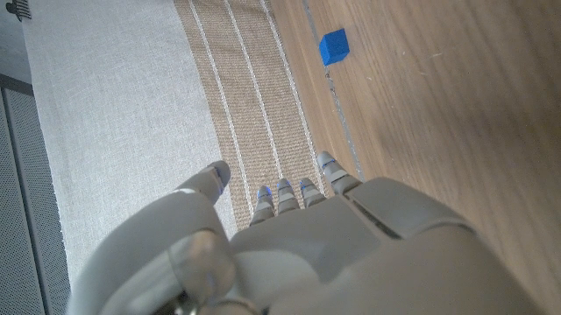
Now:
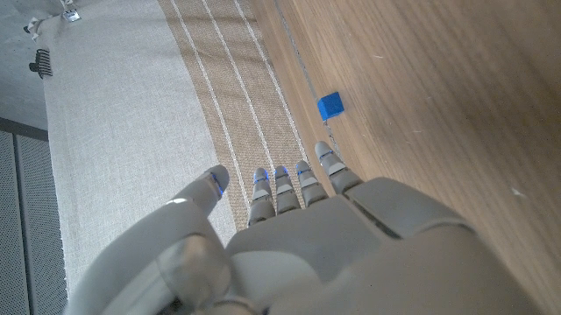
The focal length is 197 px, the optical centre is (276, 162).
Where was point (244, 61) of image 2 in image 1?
[243, 11]
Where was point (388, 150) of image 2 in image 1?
[398, 92]
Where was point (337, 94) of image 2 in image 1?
[342, 31]
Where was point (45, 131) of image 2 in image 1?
[30, 85]
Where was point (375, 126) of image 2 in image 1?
[385, 63]
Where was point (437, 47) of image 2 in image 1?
out of view
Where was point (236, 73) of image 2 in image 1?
[233, 25]
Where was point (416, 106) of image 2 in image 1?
[443, 17]
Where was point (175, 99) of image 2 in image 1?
[167, 52]
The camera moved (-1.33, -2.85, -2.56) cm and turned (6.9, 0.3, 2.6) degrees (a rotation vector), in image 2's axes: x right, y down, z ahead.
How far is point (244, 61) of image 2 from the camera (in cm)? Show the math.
In image 1: (243, 11)
Lens distortion: small, but non-square pixels can throw off triangulation
Estimated depth: about 70.3 cm
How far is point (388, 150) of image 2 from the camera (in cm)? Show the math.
In image 1: (398, 92)
Lens distortion: small, but non-square pixels can throw off triangulation
Estimated depth: about 20.2 cm
